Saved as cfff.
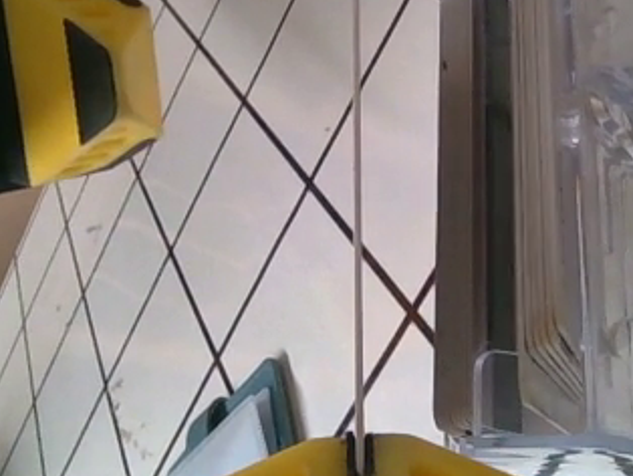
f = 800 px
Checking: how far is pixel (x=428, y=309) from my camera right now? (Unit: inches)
10.9 inches
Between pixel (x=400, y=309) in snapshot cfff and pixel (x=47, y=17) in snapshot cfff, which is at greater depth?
Pixel (x=400, y=309) in snapshot cfff
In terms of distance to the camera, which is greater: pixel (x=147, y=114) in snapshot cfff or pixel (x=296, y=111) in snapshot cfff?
Pixel (x=296, y=111) in snapshot cfff
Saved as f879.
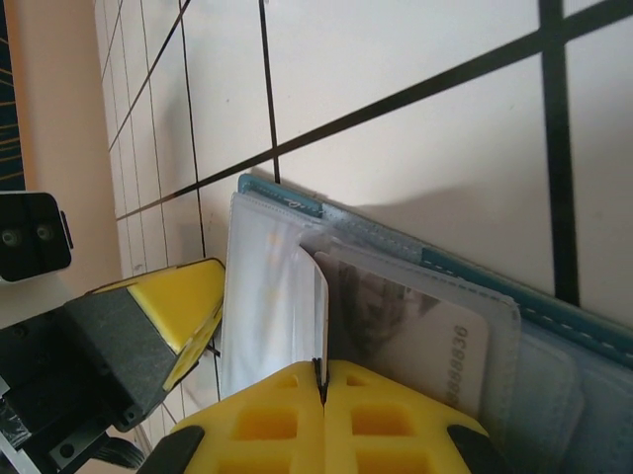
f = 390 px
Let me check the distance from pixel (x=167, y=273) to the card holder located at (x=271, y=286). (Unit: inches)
2.3 inches
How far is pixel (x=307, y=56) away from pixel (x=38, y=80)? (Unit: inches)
25.2 inches
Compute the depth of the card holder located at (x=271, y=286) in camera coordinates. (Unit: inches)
5.6 inches
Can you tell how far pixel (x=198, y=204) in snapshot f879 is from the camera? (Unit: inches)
9.2 inches
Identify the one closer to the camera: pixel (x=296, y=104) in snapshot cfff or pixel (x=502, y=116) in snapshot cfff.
Pixel (x=502, y=116) in snapshot cfff
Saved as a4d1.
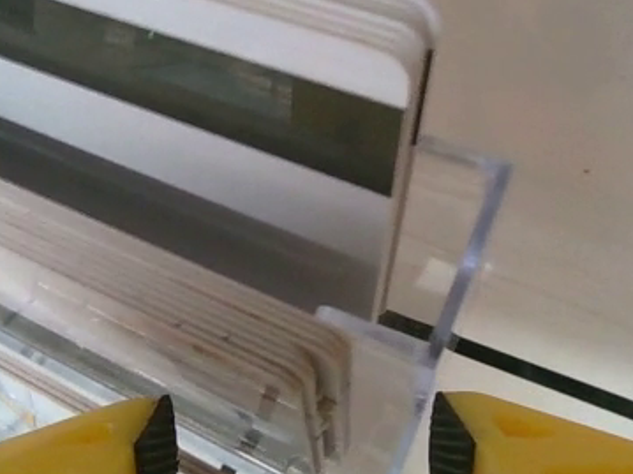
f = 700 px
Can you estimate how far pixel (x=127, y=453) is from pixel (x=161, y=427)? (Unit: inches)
0.5 inches
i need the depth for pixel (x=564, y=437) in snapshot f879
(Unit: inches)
2.6 inches
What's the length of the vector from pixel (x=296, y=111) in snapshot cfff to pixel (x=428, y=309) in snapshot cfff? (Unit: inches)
5.8 inches
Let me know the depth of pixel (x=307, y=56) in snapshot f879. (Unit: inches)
4.9 inches
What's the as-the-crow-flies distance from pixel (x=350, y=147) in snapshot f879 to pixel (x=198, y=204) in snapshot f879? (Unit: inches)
5.8 inches
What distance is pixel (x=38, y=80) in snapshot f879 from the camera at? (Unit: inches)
22.8 inches
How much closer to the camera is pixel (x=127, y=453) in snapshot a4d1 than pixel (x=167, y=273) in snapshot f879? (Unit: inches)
3.9 inches
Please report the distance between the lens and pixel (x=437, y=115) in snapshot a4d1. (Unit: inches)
7.0 inches
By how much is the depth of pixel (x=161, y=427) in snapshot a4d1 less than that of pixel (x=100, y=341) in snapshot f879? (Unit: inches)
3.2 inches
